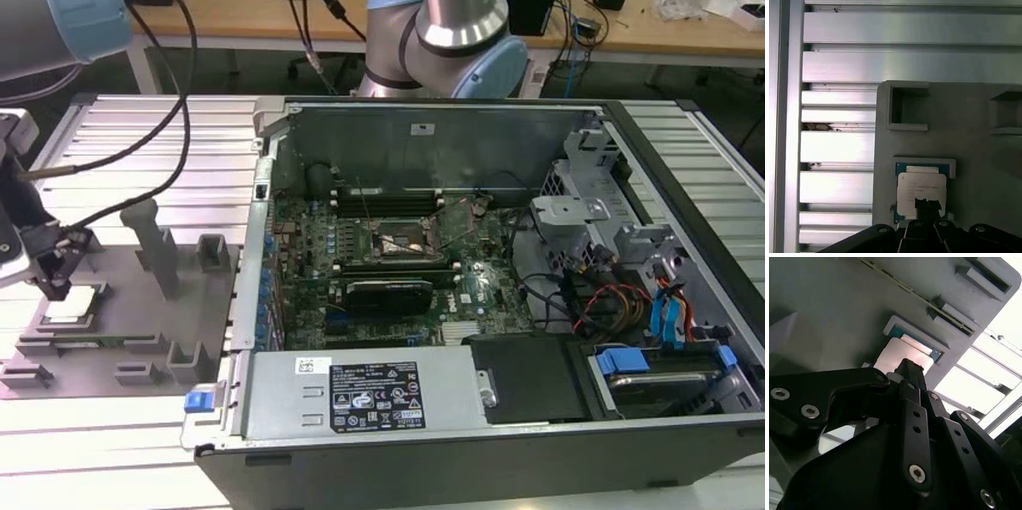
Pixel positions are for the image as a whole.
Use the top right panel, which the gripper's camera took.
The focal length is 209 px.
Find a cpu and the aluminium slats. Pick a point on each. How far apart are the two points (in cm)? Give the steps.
Cpu: at (921, 185), depth ≈ 18.2 cm
Aluminium slats: at (838, 145), depth ≈ 20.4 cm
Difference across the image ≈ 8.7 cm
Depth difference = 20.4 − 18.2 = 2.2 cm
Distance = √(difference across the image² + depth difference²) = √(8.7² + 2.2²) = 9.0 cm
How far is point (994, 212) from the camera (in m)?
0.20
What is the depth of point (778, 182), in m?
0.20
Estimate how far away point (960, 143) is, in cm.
19.8
